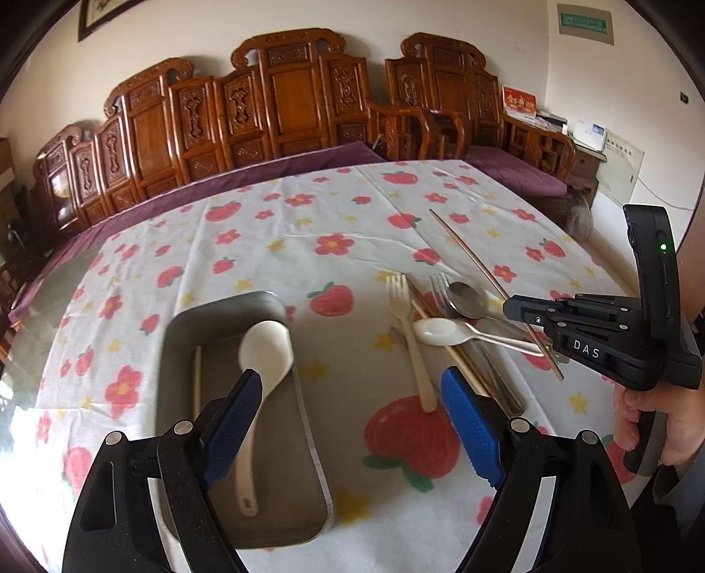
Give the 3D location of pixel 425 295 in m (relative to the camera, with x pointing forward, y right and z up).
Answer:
(0.307, 0.085, 0.006)

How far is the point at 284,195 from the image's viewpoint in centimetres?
51.2

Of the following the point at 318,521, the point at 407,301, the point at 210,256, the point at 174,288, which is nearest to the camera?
the point at 318,521

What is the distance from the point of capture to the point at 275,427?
0.677ft

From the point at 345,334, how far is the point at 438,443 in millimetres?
140

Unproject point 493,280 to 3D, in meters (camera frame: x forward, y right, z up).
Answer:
(0.298, 0.172, 0.023)

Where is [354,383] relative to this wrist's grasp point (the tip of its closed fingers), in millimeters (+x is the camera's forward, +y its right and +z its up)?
(106, 2, -41)

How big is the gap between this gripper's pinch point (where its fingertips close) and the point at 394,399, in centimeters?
11.2

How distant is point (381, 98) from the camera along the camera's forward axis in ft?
3.470

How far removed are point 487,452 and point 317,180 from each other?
0.593 meters

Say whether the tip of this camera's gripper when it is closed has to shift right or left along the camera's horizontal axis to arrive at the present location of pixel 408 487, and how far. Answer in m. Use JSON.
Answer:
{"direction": "right", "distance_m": 0.043}

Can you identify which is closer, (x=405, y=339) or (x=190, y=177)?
(x=405, y=339)

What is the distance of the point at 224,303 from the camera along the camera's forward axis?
0.241m

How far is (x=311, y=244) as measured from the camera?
385 millimetres

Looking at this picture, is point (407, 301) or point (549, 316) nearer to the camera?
point (549, 316)

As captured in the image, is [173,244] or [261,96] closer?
[173,244]

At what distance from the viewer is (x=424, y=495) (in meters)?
0.163

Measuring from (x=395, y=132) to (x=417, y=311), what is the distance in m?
0.865

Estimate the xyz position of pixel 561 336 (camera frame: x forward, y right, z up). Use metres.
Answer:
(0.137, 0.136, -0.023)

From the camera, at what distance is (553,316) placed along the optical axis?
15.9 centimetres

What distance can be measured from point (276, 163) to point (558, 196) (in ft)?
4.074

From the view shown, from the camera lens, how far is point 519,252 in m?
0.360

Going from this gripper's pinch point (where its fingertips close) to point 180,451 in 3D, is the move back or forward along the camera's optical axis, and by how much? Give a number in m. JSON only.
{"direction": "back", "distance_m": 0.071}

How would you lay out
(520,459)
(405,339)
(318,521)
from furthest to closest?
1. (405,339)
2. (318,521)
3. (520,459)

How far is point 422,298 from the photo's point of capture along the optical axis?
0.303m

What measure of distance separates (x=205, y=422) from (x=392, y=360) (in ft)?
0.646

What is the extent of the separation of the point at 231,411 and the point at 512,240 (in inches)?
17.77
